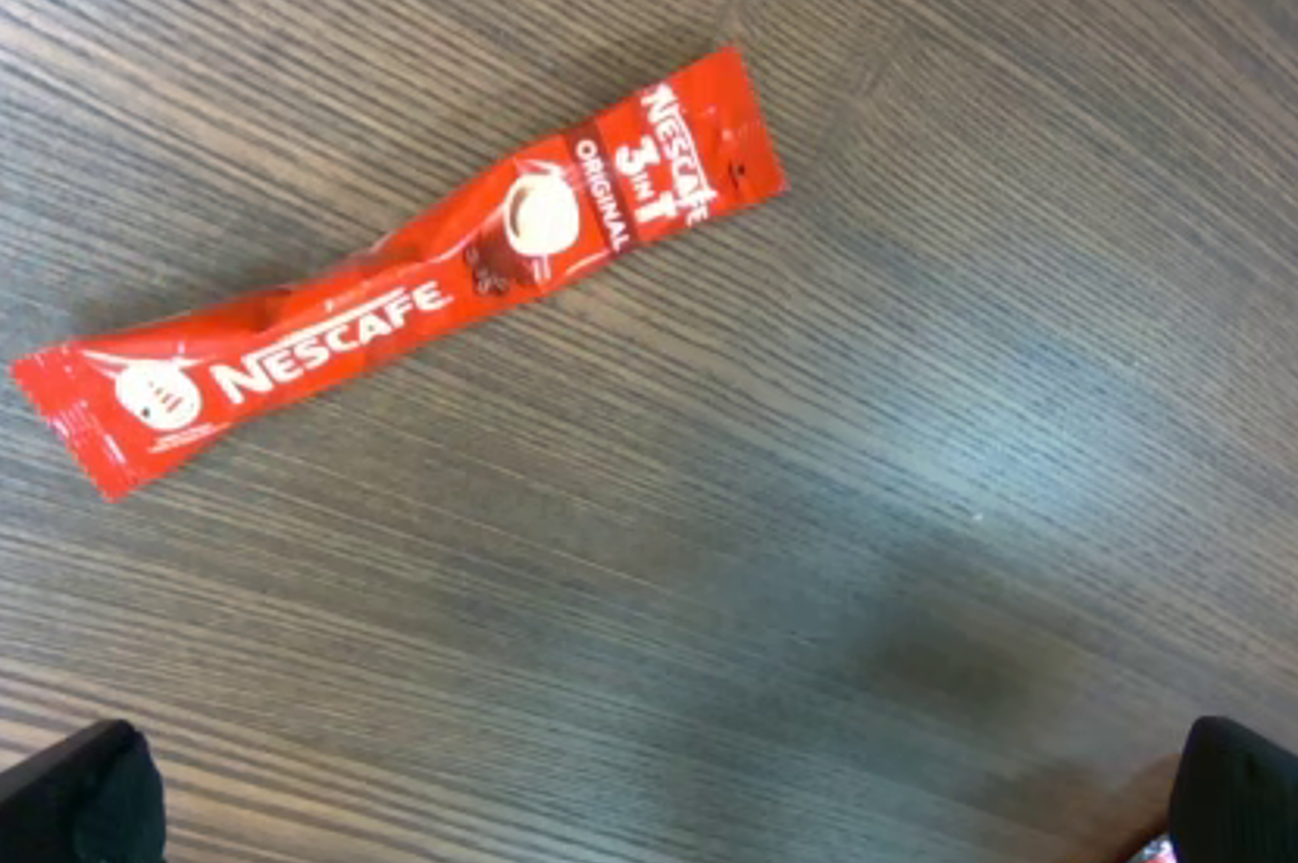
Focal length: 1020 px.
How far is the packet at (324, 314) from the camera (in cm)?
20.4
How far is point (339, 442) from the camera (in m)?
0.225
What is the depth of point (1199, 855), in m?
0.091
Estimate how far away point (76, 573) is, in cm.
21.9
